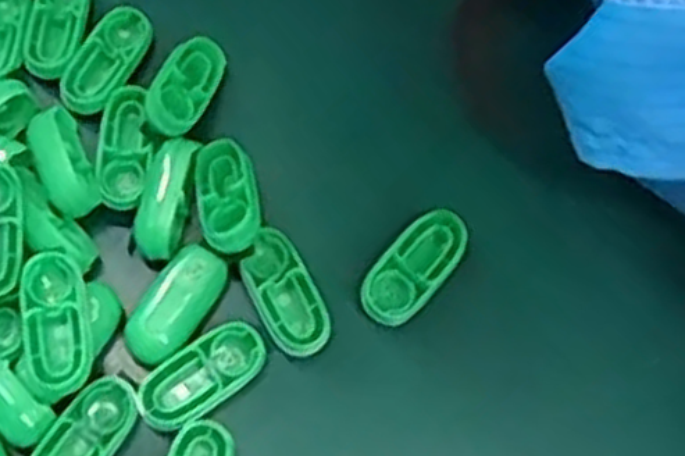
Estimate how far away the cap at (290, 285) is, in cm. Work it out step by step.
Endpoints: (259, 231), (320, 352)
Physical size: about 3.5 cm
Size in the image = sqrt((320 - 259)^2 + (352 - 231)^2) = 136 px
Focal length: about 1000 px
Distance from the camera = focal length * physical size / size in the image = 1000 * 3.5 / 136 = 25.7 cm
